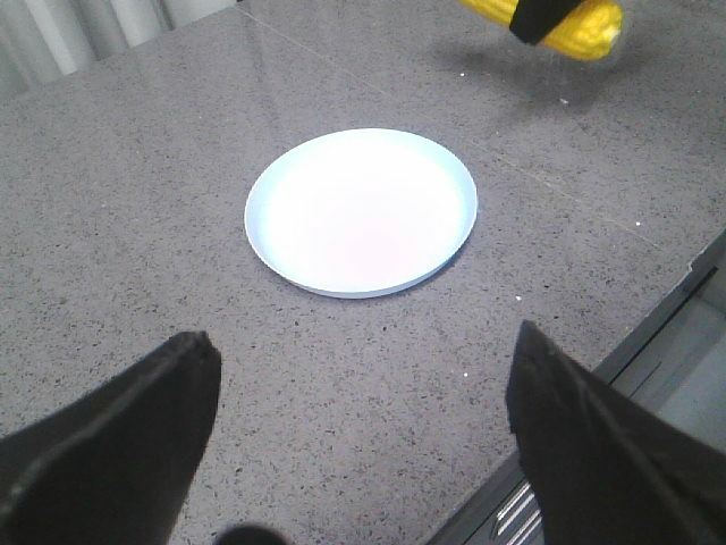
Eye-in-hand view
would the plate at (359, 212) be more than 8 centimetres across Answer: Yes.
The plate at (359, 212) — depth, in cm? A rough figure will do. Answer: 45 centimetres.
